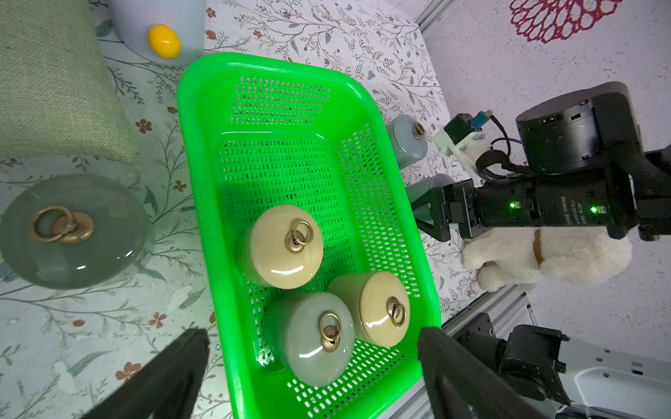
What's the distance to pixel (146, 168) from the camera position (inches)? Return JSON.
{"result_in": 10.6}
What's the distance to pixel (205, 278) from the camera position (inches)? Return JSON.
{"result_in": 10.7}
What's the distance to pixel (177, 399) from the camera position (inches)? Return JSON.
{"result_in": 3.1}
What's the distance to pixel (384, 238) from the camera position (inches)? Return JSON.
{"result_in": 13.8}
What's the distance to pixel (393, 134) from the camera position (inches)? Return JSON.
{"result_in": 14.6}
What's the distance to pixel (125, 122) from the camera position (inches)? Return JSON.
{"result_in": 8.5}
